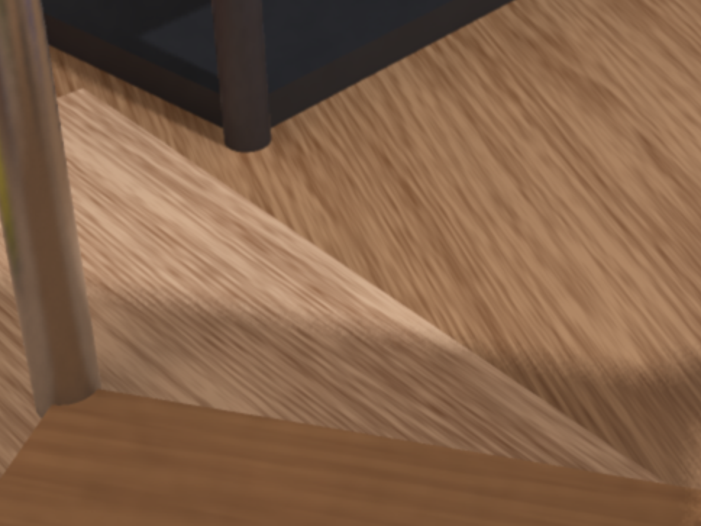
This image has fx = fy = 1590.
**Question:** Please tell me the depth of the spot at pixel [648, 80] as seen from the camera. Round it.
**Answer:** Approximately 62 centimetres.

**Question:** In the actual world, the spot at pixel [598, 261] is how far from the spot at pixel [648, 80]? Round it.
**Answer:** Approximately 13 centimetres.

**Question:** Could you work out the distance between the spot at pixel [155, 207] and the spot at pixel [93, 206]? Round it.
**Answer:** Approximately 2 centimetres.

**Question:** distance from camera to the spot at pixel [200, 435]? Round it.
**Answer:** Approximately 44 centimetres.

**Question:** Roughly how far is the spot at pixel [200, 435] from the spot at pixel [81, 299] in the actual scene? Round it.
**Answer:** Approximately 5 centimetres.

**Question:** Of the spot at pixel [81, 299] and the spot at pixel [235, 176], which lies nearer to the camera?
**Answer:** The spot at pixel [81, 299].

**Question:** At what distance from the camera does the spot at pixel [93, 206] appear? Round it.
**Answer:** Approximately 56 centimetres.

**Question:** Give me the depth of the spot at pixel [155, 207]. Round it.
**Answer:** Approximately 56 centimetres.

